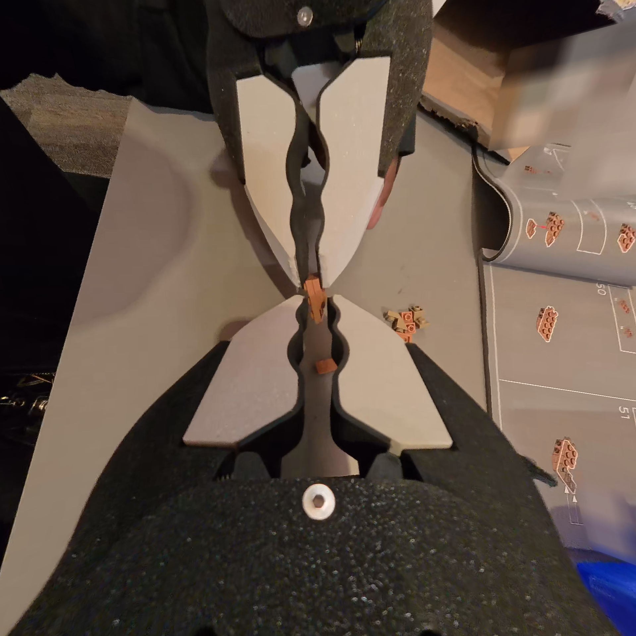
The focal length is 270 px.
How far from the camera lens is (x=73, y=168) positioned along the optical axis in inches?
44.96

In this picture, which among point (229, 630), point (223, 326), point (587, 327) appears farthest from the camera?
point (587, 327)

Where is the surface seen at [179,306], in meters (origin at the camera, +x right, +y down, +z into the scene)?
(-0.095, -0.008, 0.182)

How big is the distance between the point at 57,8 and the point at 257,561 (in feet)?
1.084

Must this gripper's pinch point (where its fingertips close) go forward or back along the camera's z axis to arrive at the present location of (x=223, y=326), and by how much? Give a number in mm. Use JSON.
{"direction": "forward", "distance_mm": 37}

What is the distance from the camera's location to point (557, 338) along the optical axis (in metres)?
0.197

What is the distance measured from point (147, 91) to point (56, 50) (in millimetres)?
65

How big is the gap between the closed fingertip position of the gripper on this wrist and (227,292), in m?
0.078

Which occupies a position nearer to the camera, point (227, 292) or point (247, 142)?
point (247, 142)

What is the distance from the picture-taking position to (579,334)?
19.9 cm

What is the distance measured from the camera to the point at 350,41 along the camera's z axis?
10.1 centimetres

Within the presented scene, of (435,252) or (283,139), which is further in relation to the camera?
(435,252)

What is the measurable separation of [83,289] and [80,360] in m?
0.048

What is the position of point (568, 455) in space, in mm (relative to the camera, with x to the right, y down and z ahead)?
(162, 89, 172)

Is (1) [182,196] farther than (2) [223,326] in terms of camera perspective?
Yes

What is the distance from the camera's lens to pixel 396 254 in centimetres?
21.0

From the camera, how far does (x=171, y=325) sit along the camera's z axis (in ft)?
0.583

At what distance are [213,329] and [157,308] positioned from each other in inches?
1.61

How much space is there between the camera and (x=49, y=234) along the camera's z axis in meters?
0.181

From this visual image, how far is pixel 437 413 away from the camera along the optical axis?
0.071 meters

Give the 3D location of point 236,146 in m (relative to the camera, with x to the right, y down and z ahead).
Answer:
(-0.037, -0.078, 0.121)

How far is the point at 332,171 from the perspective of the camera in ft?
0.375

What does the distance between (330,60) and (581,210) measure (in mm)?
199

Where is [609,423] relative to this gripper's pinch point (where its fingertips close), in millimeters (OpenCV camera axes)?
(198, 82, 37)

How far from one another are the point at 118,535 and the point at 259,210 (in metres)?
0.120

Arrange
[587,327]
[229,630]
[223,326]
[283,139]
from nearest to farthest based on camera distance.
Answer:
[229,630] < [283,139] < [223,326] < [587,327]

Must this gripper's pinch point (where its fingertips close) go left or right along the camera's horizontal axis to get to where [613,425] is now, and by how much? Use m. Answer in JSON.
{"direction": "right", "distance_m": 0.201}
